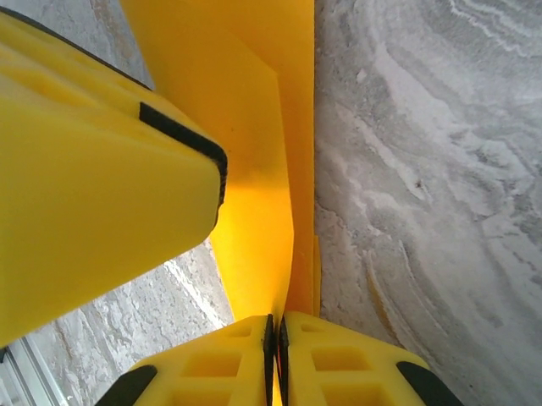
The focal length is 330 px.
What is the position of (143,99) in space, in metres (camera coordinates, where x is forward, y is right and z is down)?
(0.073, -0.028, -0.023)

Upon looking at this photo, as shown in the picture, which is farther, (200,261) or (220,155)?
(200,261)

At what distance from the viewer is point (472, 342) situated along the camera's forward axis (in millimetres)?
75

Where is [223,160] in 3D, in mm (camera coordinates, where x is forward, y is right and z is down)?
(71, -11, -9)

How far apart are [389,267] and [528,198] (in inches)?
1.30

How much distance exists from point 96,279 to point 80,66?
0.047 meters

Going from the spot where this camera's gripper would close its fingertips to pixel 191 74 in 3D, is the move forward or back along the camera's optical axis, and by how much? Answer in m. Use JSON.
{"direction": "forward", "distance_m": 0.020}

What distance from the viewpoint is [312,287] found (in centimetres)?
9.3

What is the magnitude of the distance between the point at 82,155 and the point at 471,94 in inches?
2.97

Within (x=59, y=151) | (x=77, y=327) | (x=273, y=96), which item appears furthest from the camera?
(x=77, y=327)

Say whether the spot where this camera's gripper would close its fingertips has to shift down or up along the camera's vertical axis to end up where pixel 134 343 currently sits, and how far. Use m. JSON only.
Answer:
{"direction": "down", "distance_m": 0.028}

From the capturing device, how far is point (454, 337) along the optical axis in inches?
3.01

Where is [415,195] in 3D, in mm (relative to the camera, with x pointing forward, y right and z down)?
(79, 34, -2)

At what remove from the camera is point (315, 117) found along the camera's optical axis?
9.2 cm

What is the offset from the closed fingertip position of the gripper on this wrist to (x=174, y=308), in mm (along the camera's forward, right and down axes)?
(38, -40, 6)

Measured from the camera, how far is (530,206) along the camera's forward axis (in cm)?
6.7

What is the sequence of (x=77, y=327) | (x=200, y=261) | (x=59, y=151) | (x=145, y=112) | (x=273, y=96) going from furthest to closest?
(x=77, y=327), (x=200, y=261), (x=273, y=96), (x=145, y=112), (x=59, y=151)

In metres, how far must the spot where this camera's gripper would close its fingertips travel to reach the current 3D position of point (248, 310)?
0.017

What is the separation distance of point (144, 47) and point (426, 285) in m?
0.127

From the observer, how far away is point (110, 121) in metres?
0.048

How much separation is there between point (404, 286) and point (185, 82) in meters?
0.095

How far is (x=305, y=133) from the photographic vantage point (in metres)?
0.092

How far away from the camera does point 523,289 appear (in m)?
0.069

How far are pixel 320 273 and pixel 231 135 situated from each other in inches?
2.00

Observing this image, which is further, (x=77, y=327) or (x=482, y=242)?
(x=77, y=327)

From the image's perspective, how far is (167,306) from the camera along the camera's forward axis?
0.438 feet

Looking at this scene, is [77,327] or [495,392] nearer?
[495,392]
